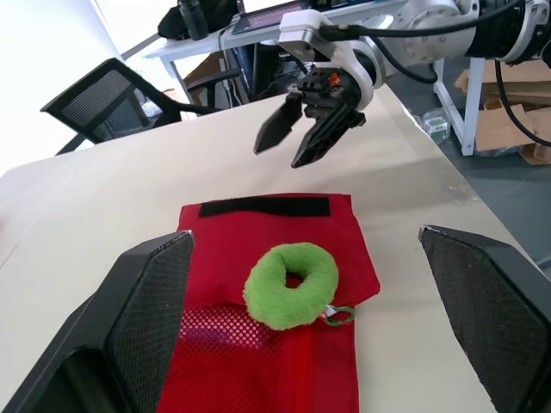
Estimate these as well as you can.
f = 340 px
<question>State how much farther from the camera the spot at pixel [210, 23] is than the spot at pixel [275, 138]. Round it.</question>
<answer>about 1.02 metres</answer>
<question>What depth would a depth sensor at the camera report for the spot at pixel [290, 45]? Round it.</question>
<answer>about 0.28 metres</answer>
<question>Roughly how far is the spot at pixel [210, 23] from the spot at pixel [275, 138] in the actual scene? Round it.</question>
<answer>about 1.25 metres</answer>
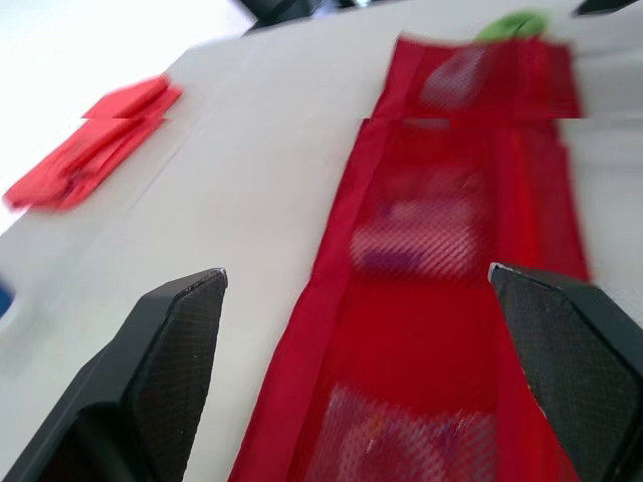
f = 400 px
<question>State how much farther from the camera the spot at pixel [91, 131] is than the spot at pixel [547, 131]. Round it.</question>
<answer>about 0.27 metres</answer>
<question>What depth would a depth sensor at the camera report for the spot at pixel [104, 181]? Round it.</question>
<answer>about 0.50 metres</answer>
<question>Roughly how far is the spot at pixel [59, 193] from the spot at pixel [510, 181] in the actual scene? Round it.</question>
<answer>about 0.52 metres</answer>
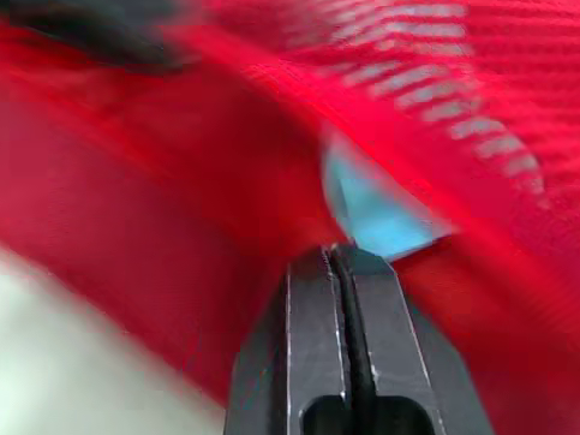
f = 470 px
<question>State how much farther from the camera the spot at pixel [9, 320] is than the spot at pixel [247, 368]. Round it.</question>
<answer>about 0.04 metres</answer>
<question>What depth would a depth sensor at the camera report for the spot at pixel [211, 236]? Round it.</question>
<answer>about 0.10 metres</answer>
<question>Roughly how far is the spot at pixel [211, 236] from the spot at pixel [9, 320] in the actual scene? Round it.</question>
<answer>about 0.05 metres</answer>
